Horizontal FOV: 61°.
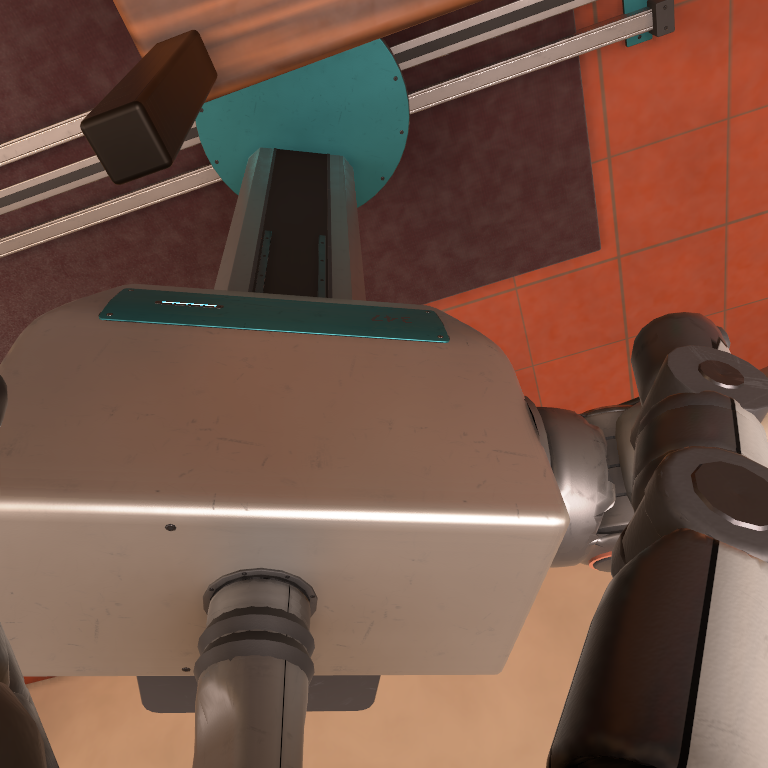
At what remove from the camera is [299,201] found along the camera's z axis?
116.0 centimetres

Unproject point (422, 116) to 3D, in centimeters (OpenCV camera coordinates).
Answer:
(9.2, -63.9, 156.0)

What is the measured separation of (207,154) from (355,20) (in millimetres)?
711

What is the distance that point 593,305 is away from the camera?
1955 millimetres

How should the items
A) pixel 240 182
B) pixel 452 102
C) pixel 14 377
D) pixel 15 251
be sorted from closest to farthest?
pixel 14 377 < pixel 240 182 < pixel 452 102 < pixel 15 251

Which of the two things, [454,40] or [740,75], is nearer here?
[454,40]

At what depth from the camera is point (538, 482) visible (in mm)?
394

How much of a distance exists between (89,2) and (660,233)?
1510 millimetres

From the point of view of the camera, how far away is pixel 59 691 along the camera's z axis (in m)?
2.943

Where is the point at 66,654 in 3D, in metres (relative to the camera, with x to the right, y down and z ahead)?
(-0.204, 0.174, 0.420)

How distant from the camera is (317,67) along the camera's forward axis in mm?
1268

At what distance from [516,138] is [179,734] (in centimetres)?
251.3

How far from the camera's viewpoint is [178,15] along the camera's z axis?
28.20 inches

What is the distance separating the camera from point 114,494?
0.346 m

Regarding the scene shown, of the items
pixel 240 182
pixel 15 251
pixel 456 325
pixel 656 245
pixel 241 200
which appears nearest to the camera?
pixel 456 325

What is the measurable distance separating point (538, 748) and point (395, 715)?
52.4cm

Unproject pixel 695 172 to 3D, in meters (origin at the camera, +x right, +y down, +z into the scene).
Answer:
(0.820, -0.557, 1.719)

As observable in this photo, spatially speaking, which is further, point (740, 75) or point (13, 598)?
point (740, 75)

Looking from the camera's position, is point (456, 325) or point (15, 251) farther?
point (15, 251)

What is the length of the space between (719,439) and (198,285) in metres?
1.806

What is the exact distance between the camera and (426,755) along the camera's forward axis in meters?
2.263

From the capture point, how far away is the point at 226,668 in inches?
13.32

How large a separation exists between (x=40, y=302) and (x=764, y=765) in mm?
2005
